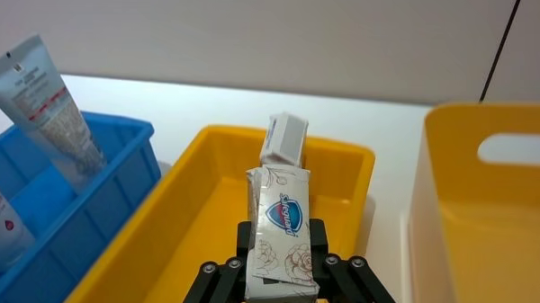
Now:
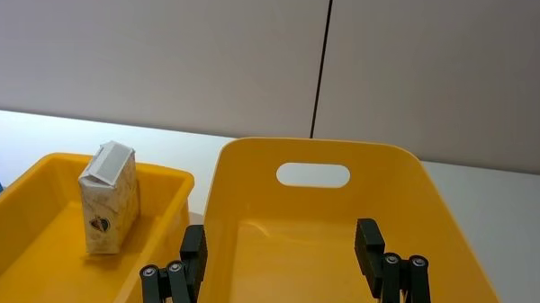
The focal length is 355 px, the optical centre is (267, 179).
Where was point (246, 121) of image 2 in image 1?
[408, 82]
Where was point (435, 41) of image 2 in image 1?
out of view
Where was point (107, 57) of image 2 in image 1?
[250, 15]
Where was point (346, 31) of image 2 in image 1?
out of view
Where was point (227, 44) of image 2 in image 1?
out of view
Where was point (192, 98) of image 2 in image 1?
[344, 57]
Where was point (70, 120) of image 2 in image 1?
[206, 89]
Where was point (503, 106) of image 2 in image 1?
out of view
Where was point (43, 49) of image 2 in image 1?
[183, 12]
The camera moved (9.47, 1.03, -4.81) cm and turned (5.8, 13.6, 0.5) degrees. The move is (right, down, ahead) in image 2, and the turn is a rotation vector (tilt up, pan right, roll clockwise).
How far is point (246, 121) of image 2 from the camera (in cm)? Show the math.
Same point in image 1: (408, 82)
Lens distortion: small
With the camera's turn undone = (408, 82) rotated by (-5.8, -13.6, -0.5) degrees = (315, 124)
Parallax in x = 315 − 246 = 69 px
Pixels from centre = 315 − 267 = 48 px
Depth = (focal length × move right − pixels from centre × move ahead) ÷ parallax = (355 × 9.47 − 48 × (-4.81)) ÷ 69 = (3361.85 − (-230.88)) ÷ 69 = 3592.73 ÷ 69 = 52.1 cm
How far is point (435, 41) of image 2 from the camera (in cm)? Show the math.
Same point in image 1: out of view, so can't triangulate
Estimated depth ≈ 39.4 cm
